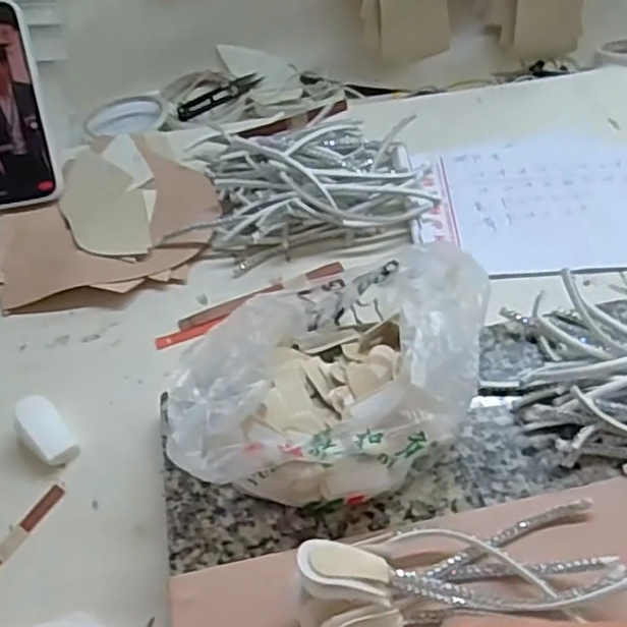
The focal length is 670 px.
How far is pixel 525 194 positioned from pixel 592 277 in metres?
0.095

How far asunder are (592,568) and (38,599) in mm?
298

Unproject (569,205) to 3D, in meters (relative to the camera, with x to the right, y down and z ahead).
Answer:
(0.210, -0.089, 0.551)

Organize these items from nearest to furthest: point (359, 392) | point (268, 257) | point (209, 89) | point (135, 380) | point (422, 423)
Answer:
point (422, 423) → point (359, 392) → point (135, 380) → point (268, 257) → point (209, 89)

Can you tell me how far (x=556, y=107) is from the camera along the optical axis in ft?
2.085

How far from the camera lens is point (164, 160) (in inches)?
23.60

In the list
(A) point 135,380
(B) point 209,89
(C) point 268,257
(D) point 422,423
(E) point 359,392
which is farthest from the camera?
(B) point 209,89

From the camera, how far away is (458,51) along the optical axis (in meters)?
0.741

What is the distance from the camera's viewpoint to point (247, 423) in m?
0.372

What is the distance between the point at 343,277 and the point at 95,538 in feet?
0.717

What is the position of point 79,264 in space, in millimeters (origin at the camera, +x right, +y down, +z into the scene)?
(-185, -39, 531)

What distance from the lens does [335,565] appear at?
31.4cm

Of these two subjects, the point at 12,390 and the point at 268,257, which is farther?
the point at 268,257

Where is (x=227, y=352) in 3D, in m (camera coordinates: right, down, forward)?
(-0.051, 0.023, 0.395)

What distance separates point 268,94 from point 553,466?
1.577 feet

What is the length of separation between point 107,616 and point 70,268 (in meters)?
0.272

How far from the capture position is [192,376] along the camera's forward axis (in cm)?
39.0

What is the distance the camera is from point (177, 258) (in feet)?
1.749

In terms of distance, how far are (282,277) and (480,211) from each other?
0.173 m

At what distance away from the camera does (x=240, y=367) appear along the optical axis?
0.382 meters

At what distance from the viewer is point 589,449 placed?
0.385 m

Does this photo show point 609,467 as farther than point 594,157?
No

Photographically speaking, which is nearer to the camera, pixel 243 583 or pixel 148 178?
pixel 243 583
